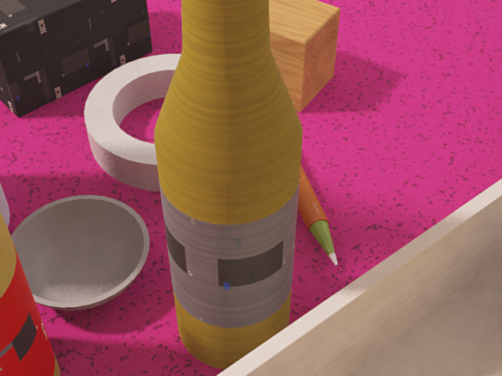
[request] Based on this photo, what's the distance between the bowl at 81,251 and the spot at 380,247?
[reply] Roughly 6.9 inches.
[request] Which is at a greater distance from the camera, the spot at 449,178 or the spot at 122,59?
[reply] My answer is the spot at 122,59.
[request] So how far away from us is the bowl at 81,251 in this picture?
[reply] 16.6 inches, roughly.
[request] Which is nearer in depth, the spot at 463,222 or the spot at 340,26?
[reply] The spot at 463,222 is closer.
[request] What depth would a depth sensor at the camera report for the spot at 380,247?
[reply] 16.9 inches or so.
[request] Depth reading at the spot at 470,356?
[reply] Close to 14.8 inches.
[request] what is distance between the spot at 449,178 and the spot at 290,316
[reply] 5.9 inches
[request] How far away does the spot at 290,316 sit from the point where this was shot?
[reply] It's about 15.6 inches away.
